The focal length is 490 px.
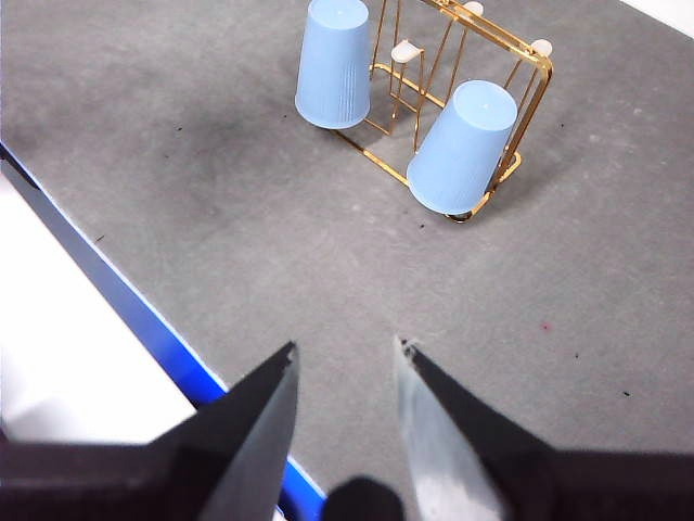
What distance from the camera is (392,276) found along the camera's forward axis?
0.491m

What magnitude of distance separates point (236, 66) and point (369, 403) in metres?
0.438

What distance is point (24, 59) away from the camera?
588 mm

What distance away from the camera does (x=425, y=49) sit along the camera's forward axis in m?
0.651

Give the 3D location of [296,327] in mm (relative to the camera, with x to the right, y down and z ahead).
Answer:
(-55, 64, 459)

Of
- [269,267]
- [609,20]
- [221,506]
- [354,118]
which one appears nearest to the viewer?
[221,506]

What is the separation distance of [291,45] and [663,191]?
48.5 centimetres

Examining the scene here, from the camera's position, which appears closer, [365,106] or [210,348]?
[210,348]

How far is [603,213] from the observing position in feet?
1.782

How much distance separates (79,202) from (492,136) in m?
0.408

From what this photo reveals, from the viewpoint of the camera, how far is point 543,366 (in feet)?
1.503

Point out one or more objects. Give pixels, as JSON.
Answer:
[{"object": "rack", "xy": [530, 87]}]

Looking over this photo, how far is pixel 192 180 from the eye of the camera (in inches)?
20.68

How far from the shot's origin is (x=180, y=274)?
47.4cm

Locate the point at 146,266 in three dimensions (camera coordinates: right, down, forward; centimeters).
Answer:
(-20.2, 0.7, 47.5)

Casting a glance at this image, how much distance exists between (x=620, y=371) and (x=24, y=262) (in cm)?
57.4

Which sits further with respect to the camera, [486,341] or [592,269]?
[592,269]

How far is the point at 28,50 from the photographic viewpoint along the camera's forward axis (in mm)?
596
